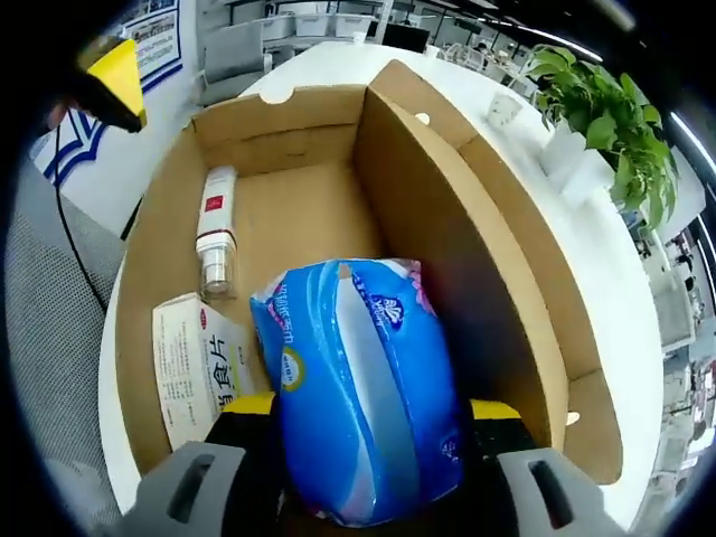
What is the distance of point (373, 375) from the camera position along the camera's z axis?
91 millimetres

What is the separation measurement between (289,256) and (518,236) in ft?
0.701

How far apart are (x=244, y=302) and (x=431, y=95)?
0.811ft

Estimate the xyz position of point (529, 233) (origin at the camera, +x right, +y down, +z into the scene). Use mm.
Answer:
(157, -54, 191)

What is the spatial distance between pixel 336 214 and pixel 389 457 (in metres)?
0.176

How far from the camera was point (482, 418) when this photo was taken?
7.7 centimetres

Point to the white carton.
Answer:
(200,369)

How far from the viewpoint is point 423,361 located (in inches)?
3.95

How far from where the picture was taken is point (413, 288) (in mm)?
122

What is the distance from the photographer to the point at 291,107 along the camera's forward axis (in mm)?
142

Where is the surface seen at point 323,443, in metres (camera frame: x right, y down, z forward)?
(-0.018, 0.060, 0.076)

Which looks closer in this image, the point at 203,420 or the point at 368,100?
the point at 203,420

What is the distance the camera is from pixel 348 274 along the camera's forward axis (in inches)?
4.18

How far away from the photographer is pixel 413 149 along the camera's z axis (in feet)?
0.395

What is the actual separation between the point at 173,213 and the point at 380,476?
0.601 feet

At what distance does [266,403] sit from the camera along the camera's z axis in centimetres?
8.5

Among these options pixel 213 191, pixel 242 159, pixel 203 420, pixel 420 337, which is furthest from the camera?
pixel 242 159

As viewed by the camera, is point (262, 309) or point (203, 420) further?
point (262, 309)
